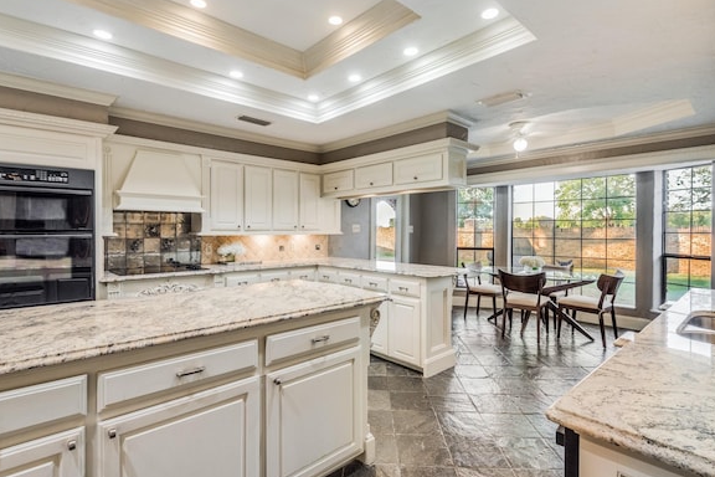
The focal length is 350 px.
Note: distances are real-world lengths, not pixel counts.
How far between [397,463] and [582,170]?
4.70m

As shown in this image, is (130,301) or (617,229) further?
(617,229)

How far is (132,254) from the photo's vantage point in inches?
147

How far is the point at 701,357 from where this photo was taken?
1258 mm

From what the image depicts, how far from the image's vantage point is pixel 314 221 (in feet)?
16.4

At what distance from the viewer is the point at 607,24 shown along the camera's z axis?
1970mm

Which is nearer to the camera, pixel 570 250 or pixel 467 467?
pixel 467 467

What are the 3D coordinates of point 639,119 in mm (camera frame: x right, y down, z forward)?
(3295, -1385, 4138)

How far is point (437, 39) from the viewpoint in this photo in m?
2.43

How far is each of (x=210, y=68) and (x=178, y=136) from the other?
4.24ft

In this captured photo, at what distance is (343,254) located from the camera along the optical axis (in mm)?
5411

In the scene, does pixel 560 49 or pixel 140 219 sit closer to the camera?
pixel 560 49

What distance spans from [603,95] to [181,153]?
4119mm

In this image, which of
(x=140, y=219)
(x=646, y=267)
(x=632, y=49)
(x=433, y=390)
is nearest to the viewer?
(x=632, y=49)

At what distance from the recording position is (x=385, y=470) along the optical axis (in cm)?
203

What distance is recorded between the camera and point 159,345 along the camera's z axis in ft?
4.23

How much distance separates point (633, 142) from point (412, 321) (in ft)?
12.4

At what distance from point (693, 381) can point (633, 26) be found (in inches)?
77.1

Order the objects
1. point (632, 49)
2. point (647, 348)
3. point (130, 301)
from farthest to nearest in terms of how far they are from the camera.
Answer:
point (632, 49)
point (130, 301)
point (647, 348)

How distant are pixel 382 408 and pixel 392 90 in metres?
2.62

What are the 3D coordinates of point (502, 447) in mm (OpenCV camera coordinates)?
(908, 1317, 2246)

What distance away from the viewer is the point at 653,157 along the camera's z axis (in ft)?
14.4

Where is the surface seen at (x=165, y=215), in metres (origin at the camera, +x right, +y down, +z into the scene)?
(-2.18, -0.26, 3.97)
